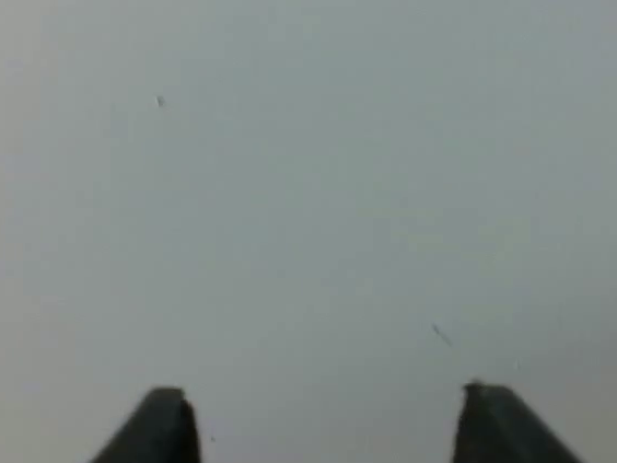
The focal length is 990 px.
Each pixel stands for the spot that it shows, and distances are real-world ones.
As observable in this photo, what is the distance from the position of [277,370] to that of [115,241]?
3.21 inches

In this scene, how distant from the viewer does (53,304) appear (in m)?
0.37

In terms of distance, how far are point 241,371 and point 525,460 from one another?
11.51 inches

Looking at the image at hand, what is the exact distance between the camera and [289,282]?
1.166ft

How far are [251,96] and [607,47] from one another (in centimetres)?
11.3

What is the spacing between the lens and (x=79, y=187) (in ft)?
1.10

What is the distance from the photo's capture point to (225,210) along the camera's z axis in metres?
0.34

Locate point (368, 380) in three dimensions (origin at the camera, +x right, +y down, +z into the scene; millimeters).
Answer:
(23, 57, 380)

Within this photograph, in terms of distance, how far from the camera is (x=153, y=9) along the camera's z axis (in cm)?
30.2

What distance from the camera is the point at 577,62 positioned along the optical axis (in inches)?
12.28

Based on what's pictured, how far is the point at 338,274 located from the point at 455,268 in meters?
0.04

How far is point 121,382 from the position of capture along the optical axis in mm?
389

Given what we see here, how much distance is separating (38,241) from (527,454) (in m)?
0.28

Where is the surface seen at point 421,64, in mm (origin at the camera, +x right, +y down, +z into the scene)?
(36, -53, 312)

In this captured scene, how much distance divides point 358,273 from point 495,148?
0.217 feet

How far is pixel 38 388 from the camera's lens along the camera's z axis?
0.39m

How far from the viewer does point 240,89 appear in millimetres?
316

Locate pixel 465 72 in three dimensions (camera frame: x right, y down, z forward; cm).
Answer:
(5.0, -5.1, 31.3)
